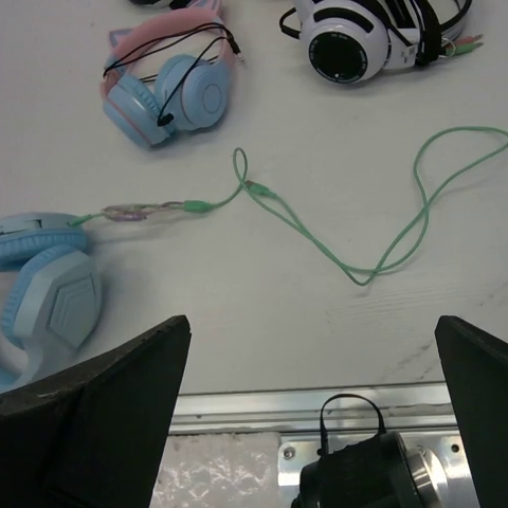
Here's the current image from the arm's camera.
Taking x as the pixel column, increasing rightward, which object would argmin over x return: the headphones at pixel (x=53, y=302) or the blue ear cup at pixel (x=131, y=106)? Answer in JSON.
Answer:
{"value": "the headphones"}
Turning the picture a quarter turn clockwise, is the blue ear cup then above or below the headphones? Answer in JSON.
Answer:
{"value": "below"}
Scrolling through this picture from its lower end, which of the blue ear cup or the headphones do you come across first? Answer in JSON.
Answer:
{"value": "the headphones"}
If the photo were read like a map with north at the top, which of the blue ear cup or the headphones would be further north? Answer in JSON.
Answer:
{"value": "the blue ear cup"}
